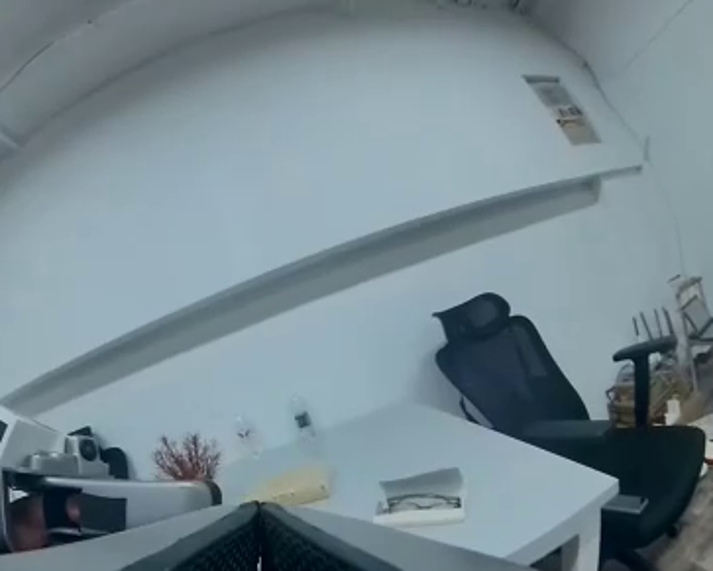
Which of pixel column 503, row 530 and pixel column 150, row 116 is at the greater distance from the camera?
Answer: Pixel column 150, row 116.
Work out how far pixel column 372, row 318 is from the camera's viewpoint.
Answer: 138 cm.
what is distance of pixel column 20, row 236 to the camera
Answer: 101 cm.
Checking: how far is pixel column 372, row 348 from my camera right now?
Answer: 135 cm.
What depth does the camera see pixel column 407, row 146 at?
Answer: 148 cm.
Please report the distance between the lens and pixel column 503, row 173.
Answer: 155 cm.
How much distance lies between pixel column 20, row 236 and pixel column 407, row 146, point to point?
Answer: 210 cm.
